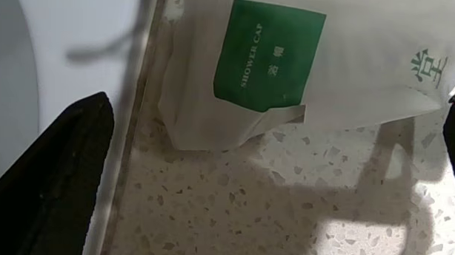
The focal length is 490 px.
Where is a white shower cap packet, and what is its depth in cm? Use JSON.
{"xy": [327, 58], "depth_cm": 12.3}
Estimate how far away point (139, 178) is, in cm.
18.3
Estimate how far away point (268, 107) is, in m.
0.129
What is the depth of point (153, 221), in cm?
18.9
